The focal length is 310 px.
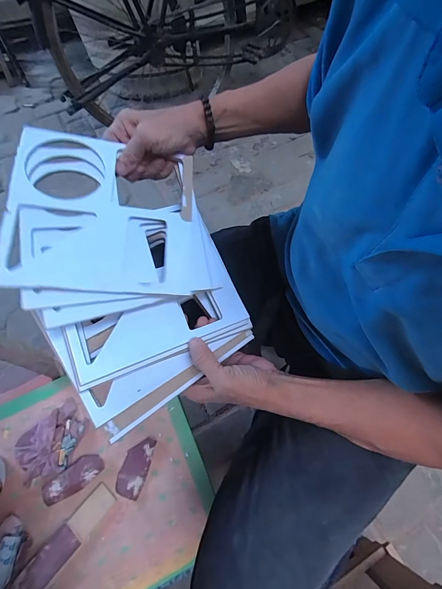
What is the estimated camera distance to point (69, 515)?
560 millimetres

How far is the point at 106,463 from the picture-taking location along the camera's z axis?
58.1cm

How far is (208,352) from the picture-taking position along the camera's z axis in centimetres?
34.8

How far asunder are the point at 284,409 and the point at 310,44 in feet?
7.115

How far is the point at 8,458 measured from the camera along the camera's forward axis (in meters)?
0.623

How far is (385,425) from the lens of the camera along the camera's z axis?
32.5 cm

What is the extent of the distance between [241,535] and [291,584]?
58 mm

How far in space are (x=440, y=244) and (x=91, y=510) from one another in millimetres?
656

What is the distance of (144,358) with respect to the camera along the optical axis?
353 millimetres

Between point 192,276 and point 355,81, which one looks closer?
point 355,81

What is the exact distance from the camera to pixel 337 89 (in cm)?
23.8

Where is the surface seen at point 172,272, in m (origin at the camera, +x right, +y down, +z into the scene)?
(-0.056, -0.028, 0.378)

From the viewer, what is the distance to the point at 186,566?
50.9 centimetres

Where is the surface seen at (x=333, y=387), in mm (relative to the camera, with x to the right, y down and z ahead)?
(133, 109, 354)

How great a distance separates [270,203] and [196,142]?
79.6 cm

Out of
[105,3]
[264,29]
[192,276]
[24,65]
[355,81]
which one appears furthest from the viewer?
[24,65]

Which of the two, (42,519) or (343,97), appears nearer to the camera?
(343,97)

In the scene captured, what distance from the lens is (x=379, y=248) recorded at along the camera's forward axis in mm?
227

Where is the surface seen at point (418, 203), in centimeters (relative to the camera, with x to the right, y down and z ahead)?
(12.1, -5.6, 18.1)

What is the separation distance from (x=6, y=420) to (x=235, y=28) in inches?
59.87

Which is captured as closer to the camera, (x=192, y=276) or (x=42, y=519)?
(x=192, y=276)

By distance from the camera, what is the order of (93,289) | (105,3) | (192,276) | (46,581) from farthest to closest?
(105,3), (46,581), (192,276), (93,289)

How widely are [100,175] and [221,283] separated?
208 millimetres
